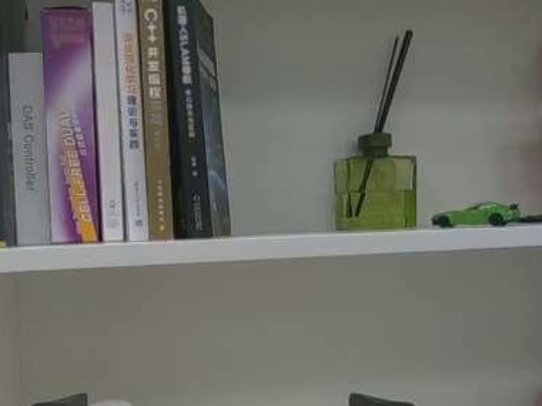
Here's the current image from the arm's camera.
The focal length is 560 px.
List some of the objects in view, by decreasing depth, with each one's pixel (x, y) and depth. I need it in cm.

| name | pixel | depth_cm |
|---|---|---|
| green glass diffuser bottle | [375, 188] | 68.8 |
| green toy car | [484, 214] | 50.8 |
| white book | [26, 87] | 48.7 |
| white book | [106, 86] | 48.3 |
| purple book | [67, 46] | 47.9 |

